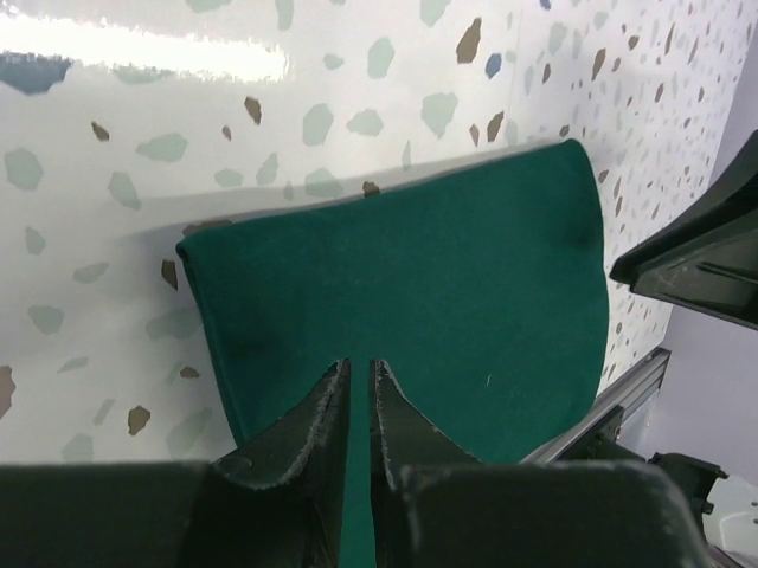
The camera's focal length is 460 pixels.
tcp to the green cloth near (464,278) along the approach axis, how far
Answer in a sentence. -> The gripper's remaining advance to be level with the green cloth near (464,278) is 8.2 cm.
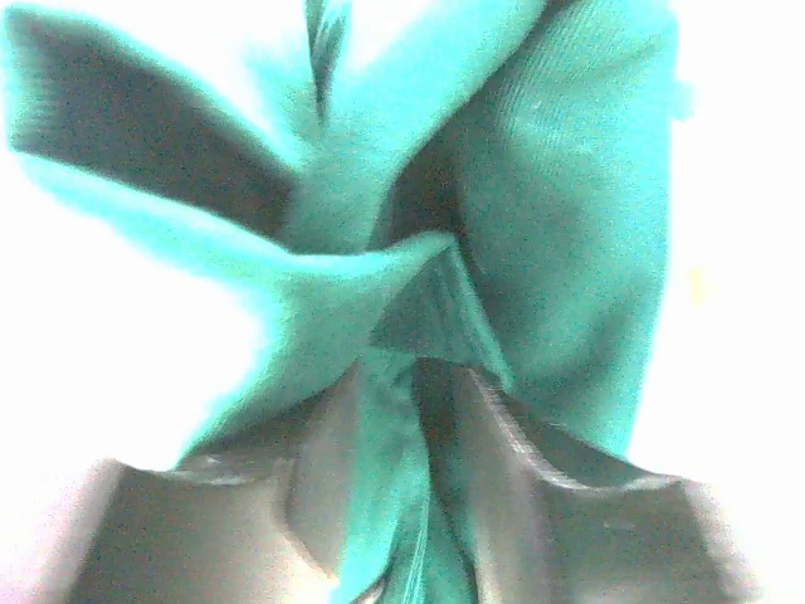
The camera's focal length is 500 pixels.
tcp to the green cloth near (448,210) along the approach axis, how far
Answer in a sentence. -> The gripper's remaining advance to be level with the green cloth near (448,210) is 1.9 cm.
